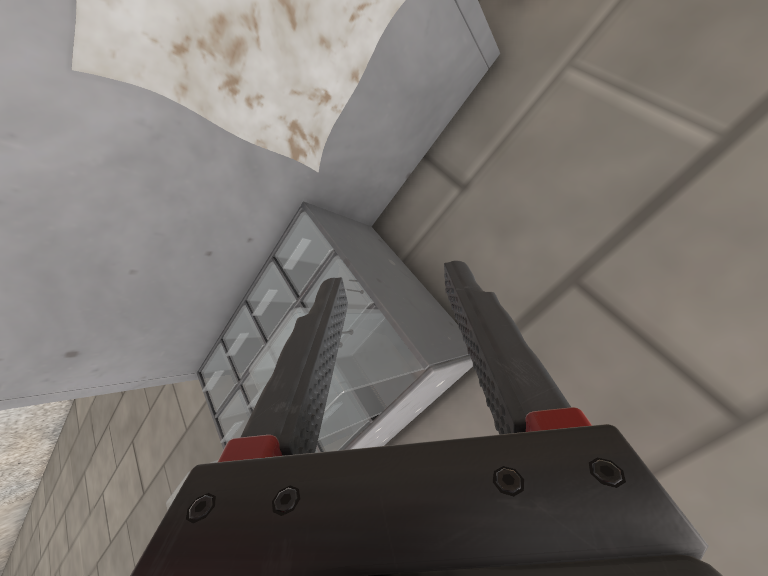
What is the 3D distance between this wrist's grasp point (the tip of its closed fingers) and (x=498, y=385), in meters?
0.092

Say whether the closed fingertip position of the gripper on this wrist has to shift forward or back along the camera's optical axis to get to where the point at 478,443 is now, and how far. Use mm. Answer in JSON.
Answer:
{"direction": "back", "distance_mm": 110}

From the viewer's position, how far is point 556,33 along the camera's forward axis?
0.429 meters

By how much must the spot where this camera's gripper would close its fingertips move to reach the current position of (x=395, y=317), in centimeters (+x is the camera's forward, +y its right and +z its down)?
(19.0, 0.7, 3.5)

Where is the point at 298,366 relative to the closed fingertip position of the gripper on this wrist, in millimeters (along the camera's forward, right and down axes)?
(-66, -33, 27)

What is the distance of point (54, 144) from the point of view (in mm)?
267

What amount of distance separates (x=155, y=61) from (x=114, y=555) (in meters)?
1.739

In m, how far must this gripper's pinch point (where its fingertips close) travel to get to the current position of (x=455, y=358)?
0.242

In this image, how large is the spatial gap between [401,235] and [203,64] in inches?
13.63

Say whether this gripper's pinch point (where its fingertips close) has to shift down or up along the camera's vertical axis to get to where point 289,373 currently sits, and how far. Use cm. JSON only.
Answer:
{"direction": "down", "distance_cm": 2.9}

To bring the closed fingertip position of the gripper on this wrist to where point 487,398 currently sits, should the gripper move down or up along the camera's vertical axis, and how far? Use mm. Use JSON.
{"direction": "down", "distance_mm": 36}

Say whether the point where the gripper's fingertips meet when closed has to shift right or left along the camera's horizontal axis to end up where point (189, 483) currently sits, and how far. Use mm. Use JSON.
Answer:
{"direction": "left", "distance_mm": 42}

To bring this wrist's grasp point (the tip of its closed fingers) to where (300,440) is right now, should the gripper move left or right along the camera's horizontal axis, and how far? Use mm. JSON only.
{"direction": "left", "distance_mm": 27}

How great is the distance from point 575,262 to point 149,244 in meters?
0.515

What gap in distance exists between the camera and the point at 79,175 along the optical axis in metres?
0.291

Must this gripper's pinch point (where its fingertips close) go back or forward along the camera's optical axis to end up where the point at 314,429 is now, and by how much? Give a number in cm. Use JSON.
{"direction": "back", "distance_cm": 7.3}

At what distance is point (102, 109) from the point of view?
0.268 metres

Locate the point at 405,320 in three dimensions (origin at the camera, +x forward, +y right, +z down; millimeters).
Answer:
(369, 25, 38)

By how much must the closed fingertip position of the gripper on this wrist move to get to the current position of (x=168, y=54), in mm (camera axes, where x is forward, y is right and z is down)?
(98, -186, -193)

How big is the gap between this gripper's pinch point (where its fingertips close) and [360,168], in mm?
355
